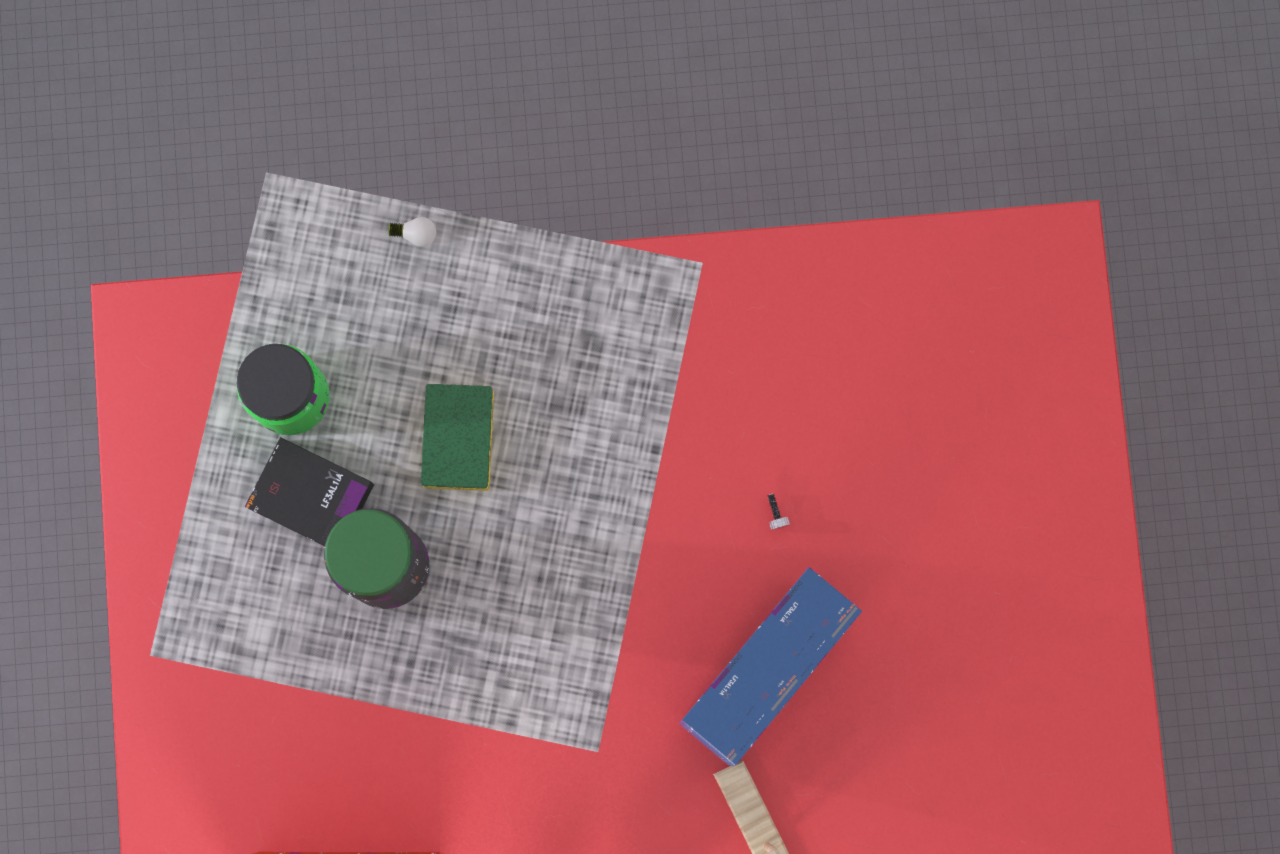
I need the actual distance from the bulb seen at x=415, y=231 to the box seen at x=306, y=491, not the on-screen one. (Unit: metres) No need to be exact. Number only.
Answer:
0.3
depth from camera for the jar seen at x=376, y=558
(Unit: metres) No need to be exact. Number only.
Answer:
2.1
what depth is the sponge seen at x=457, y=437 at
(Unit: metres) No need to be exact. Number only.
Answer:
2.2
How far is the point at x=139, y=660 from me, looking through this camera? (Unit: metres) No need to be exact. Number only.
Answer:
2.2
Can you tell how far the bulb seen at x=415, y=231 is from the camera? (Unit: metres) No need to be exact. Number only.
Answer:
2.2
depth of the box seen at x=306, y=491
(Unit: metres) No need to be exact. Number only.
Answer:
2.2
Say how far the jar seen at x=376, y=558 is from the point at x=594, y=400. (Unit: metres) No need to be exact. Number only.
Answer:
0.3
